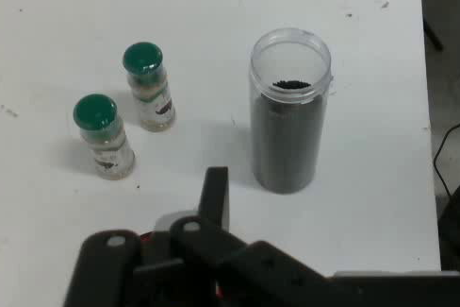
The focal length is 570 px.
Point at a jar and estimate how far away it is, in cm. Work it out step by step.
Pixel: (98, 120)
Opposite edges: (88, 144), (123, 128)
Size in pixels = sqrt((123 - 88)**2 + (144 - 128)**2) = 38 px
Real size ~ 3.3 cm
Depth = focal length * real size / size in pixels = 570 * 3.3 / 38 = 49.5 cm
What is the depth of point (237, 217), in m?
0.551
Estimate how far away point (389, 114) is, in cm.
61.0
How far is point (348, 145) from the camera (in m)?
0.590
